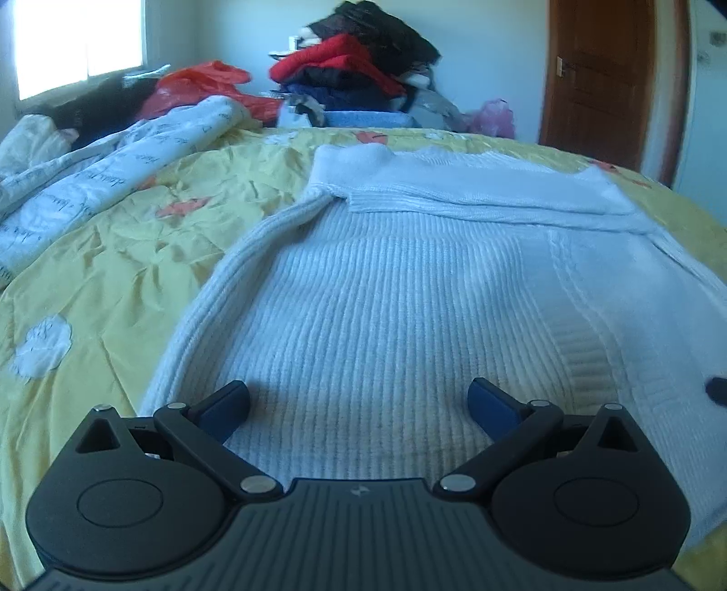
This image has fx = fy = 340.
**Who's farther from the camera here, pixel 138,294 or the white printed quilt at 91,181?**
The white printed quilt at 91,181.

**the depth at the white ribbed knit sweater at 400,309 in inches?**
Roughly 7.4 in.

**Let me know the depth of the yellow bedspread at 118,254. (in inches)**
Roughly 9.8 in.

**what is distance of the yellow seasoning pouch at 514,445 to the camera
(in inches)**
This photo doesn't show any yellow seasoning pouch.

